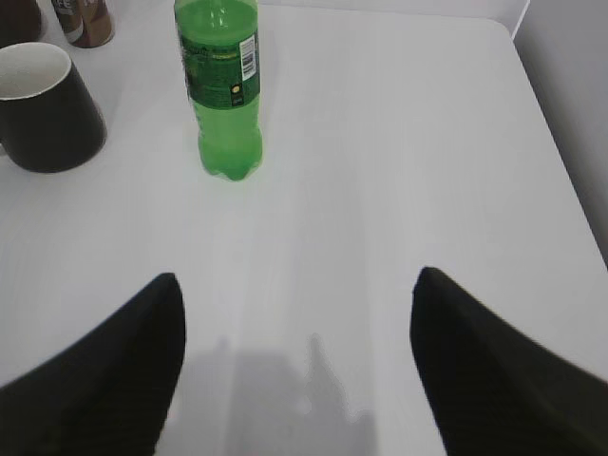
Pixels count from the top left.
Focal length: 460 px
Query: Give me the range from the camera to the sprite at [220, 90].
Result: Roughly 35.4 cm.
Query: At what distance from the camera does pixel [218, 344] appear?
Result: Roughly 34.7 cm.
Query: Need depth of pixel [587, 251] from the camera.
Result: Roughly 40.8 cm.
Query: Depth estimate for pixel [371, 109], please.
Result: Roughly 50.4 cm.
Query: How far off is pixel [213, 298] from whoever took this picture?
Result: Roughly 36.8 cm.
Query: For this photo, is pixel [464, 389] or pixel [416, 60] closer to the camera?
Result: Pixel [464, 389].
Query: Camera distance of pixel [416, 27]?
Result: Roughly 59.7 cm.
